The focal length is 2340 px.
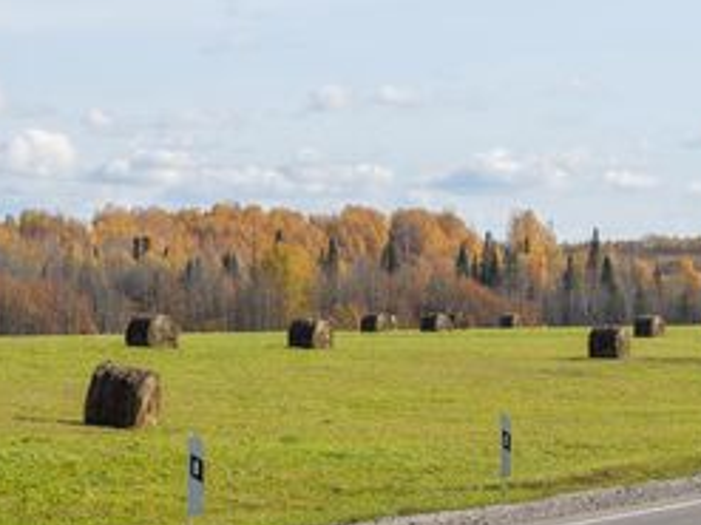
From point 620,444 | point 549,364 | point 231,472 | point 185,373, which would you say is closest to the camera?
point 231,472

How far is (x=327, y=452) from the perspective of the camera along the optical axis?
136ft

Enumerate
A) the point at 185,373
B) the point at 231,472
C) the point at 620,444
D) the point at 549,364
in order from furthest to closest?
the point at 549,364 > the point at 185,373 > the point at 620,444 > the point at 231,472

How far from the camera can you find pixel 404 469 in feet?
129

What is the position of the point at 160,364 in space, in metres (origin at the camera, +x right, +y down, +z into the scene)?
(-5.30, 2.87, 65.48)

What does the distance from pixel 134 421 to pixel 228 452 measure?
4674 millimetres

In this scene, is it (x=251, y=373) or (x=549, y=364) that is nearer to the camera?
(x=251, y=373)

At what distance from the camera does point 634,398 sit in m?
64.4

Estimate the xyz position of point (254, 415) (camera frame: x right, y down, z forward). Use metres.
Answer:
(-2.08, 3.30, 50.65)

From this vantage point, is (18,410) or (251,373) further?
(251,373)

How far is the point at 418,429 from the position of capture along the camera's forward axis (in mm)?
49263

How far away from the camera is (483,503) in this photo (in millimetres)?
31751

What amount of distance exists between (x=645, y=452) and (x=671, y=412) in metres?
14.7

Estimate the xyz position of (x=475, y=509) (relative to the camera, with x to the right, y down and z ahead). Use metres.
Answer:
(1.59, 3.17, 30.54)

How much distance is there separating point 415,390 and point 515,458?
809 inches

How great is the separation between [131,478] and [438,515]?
331 inches

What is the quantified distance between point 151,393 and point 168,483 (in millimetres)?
9148

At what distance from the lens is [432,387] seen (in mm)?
64534

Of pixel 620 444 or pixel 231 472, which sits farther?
pixel 620 444

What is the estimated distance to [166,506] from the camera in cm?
3371

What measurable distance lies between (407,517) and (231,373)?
34636 mm

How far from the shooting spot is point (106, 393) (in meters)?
45.0

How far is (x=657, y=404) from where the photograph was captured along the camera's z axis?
204 feet
